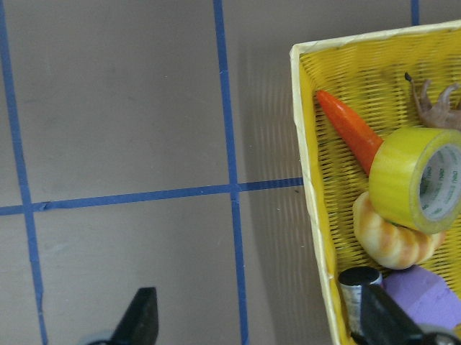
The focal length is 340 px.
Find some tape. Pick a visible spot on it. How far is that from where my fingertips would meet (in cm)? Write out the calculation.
Where the fingertips would meet: pixel (256, 292), depth ≈ 16.0 cm
Tape: pixel (415, 186), depth ≈ 32.3 cm
Ahead = object depth - fingertip depth = 32.3 - 16.0 = 16.3 cm
Right of the fingertips ≈ 16.5 cm
Down from the fingertips ≈ -4.4 cm
Total distance = sqrt(ahead^2 + right^2 + down^2) = sqrt(16.3^2 + 16.5^2 + (-4.4)^2) = 23.6 cm
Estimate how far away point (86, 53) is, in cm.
37.2
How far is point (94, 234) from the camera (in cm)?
39.4
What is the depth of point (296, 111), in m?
0.336
